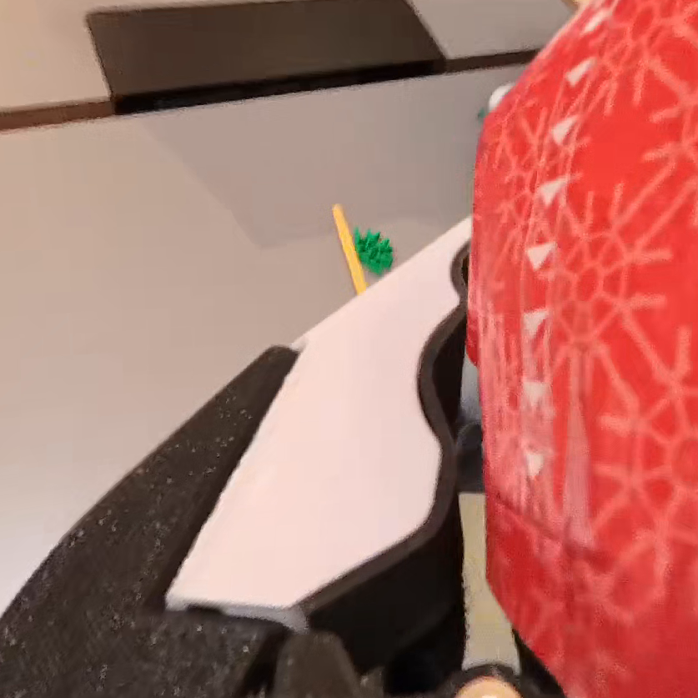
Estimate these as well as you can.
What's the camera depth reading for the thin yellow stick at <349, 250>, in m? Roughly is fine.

0.43

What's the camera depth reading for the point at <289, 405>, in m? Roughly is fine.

0.09

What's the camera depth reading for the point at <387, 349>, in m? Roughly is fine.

0.10

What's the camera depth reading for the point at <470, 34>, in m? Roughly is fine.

0.56

